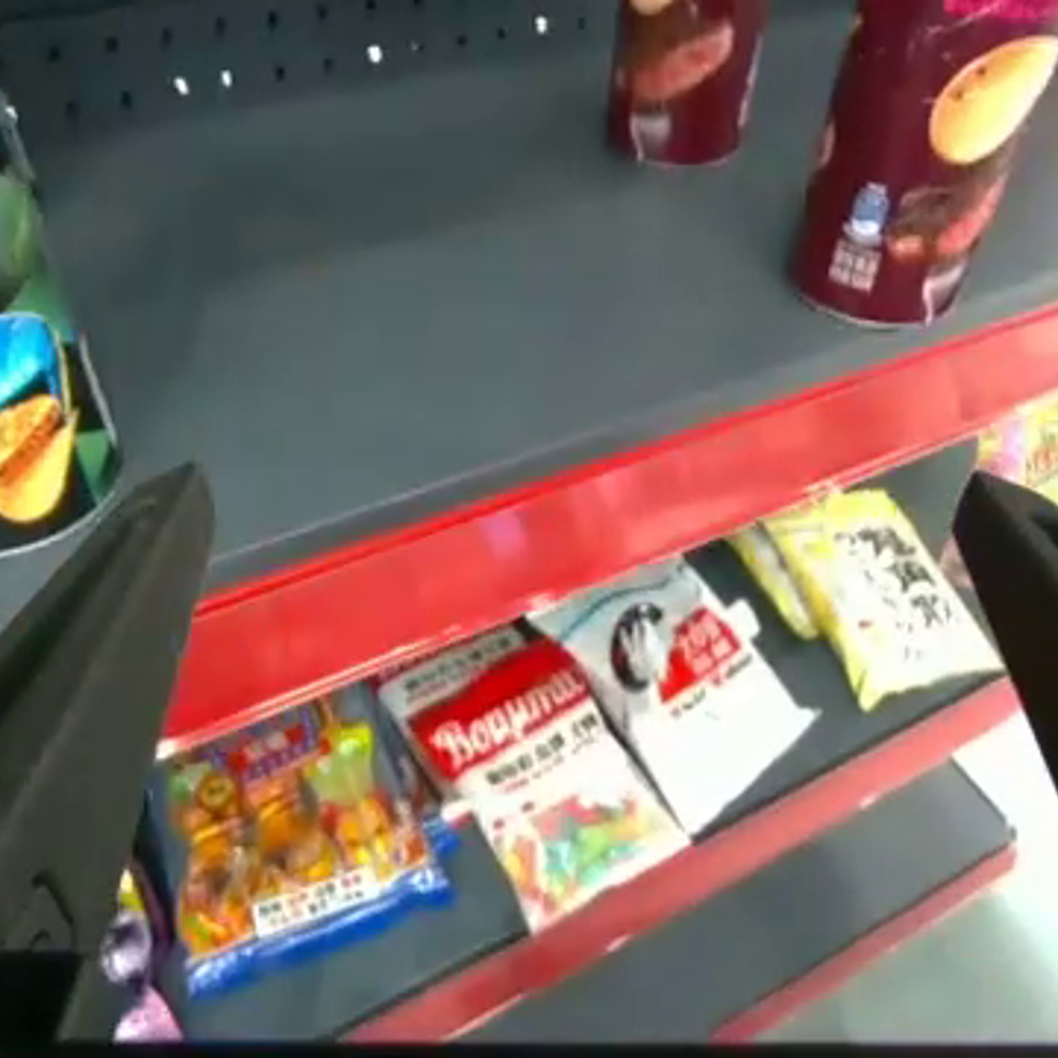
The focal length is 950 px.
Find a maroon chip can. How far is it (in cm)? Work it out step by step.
Position in the image: (686, 54)
Edges: (611, 72), (752, 86)
Span in the image = sqrt((752 - 611)^2 + (86 - 72)^2) = 142 px
True span: about 6.2 cm
Depth = focal length * true span / span in the image = 950 * 6.2 / 142 = 41.5 cm
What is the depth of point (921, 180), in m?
0.31
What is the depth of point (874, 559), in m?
0.81
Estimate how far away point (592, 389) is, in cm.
31.6
